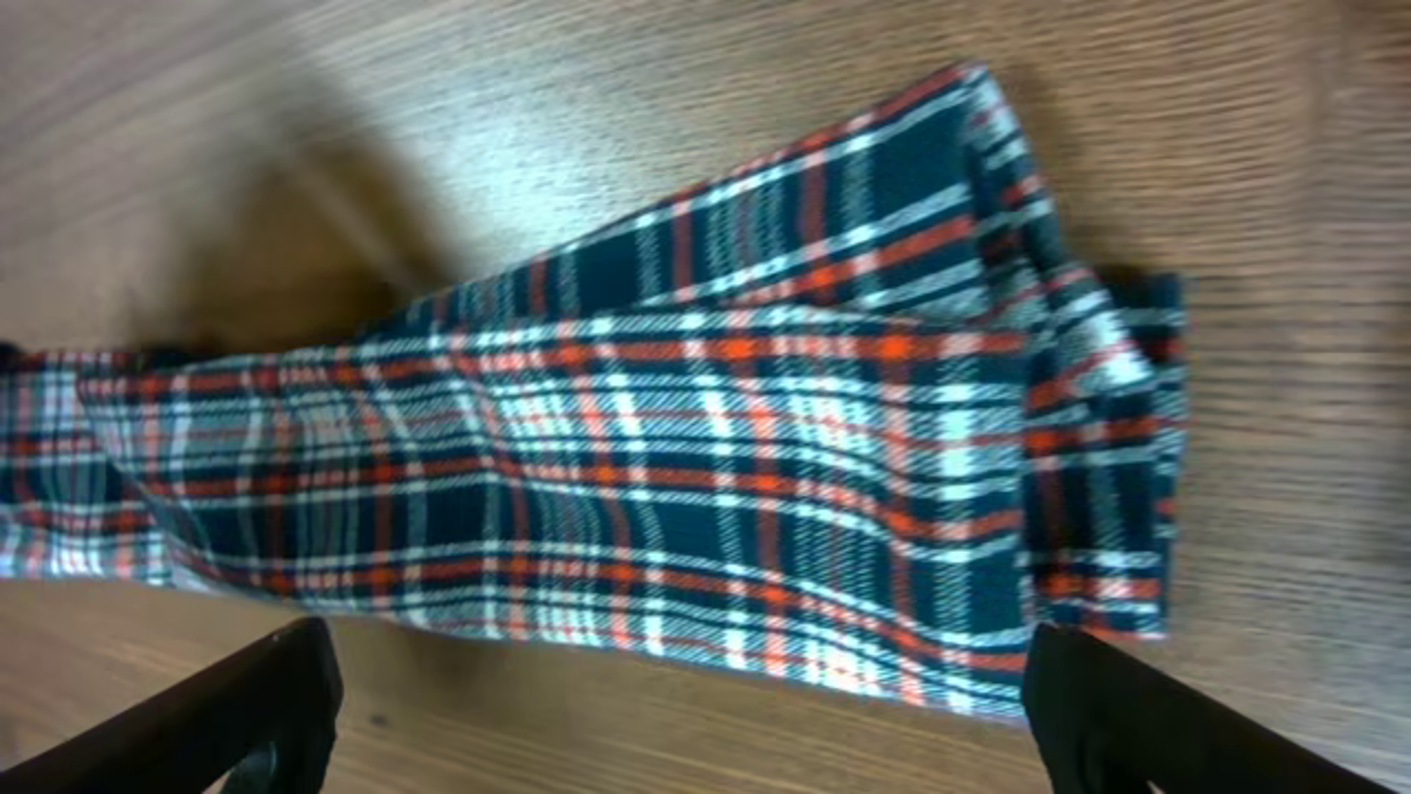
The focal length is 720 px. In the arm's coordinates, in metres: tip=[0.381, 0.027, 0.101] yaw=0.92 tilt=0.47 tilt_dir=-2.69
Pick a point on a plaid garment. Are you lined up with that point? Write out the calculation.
Plaid garment: pixel (772, 442)
Going straight down, the gripper lands at: (837, 480)
Gap right in the image ≈ -0.017 m
Gap up in the image ≈ 0.006 m
Image right, in the arm's axes = (cos(yaw), sin(yaw)) = (cos(0.92), sin(0.92)) = (0.606, 0.796)
Image up, in the arm's axes = (-sin(yaw), cos(yaw)) = (-0.796, 0.606)
Move = gap right * image right + gap up * image up = -0.017 * (0.606, 0.796) + 0.006 * (-0.796, 0.606) = (-0.015, -0.010) m
Goal = tip + move = (0.381, 0.027) + (-0.015, -0.010) = (0.366, 0.017) m
Length of the move = sqrt((-0.015)^2 + (-0.010)^2) = 0.018 m
Lined up (within 0.02 m)? 0.018 < 0.02, so yes
